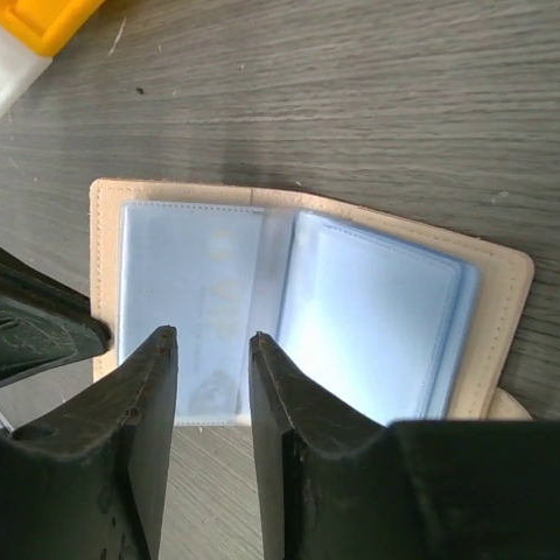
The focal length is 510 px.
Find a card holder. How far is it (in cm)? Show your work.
Location: (235, 271)
Edges: (119, 310), (467, 328)
Apparent size = sqrt((467 - 119)**2 + (328 - 310)**2) = 348 px
Real size ~ 11.8 cm
Depth = focal length * real size / apparent size = 510 * 11.8 / 348 = 17.3 cm
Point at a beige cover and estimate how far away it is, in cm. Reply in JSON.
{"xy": [502, 263], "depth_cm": 13.9}
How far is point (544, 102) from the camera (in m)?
0.125
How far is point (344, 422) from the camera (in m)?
0.077
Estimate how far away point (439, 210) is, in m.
0.151
